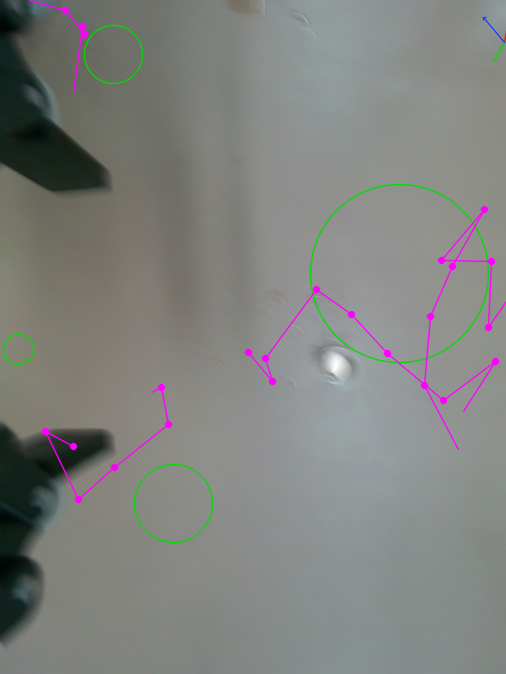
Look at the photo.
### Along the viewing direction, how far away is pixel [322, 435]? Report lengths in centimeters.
61 centimeters

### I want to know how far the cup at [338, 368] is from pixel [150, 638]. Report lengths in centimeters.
53 centimeters

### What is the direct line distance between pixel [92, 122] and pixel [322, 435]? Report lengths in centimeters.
62 centimeters

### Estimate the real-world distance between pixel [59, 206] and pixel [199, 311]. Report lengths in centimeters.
30 centimeters

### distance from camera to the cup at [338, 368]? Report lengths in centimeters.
61 centimeters

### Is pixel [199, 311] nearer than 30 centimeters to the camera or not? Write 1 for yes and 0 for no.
0

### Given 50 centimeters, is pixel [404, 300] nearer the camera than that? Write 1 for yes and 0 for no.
0

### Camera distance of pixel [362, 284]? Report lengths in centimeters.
60 centimeters

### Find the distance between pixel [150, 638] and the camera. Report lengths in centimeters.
65 centimeters

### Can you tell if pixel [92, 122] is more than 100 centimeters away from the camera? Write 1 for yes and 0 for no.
0

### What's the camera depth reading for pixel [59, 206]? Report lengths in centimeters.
67 centimeters

